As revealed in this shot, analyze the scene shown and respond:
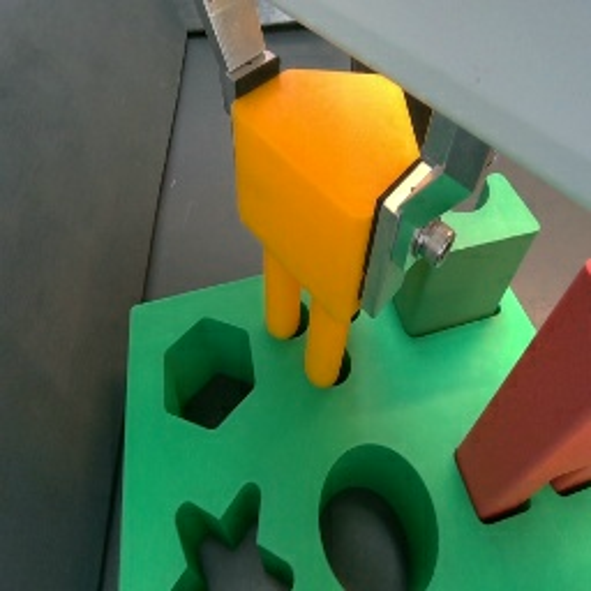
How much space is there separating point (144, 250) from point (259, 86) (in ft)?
0.629

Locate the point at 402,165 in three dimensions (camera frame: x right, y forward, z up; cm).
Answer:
(3.8, 12.0, 3.3)

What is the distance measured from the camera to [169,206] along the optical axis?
0.338m

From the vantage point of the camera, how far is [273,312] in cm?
19.1

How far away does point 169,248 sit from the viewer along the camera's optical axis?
0.312m

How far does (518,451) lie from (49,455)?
22.3 centimetres

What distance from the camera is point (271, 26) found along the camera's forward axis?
1.664 ft

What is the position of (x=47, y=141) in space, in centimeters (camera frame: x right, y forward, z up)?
(-17.6, 26.1, 8.5)

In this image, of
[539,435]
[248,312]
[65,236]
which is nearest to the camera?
[539,435]

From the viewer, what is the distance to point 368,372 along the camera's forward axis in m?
0.196

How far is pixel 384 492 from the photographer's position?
0.663 ft

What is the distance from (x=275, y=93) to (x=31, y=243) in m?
0.183

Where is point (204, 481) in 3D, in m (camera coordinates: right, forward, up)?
(-0.040, 0.170, -0.065)

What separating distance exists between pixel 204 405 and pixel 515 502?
0.176 meters

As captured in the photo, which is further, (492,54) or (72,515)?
(72,515)

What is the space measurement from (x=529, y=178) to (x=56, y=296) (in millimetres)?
413

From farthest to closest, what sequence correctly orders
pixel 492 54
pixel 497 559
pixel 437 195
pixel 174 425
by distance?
pixel 174 425
pixel 497 559
pixel 437 195
pixel 492 54

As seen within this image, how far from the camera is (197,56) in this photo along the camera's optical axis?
1.577 feet

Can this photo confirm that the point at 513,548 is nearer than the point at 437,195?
No

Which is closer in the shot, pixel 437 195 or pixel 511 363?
pixel 437 195

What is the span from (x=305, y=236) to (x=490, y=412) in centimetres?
9.0

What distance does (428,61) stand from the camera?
6.9 centimetres

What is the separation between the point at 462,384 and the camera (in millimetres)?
191
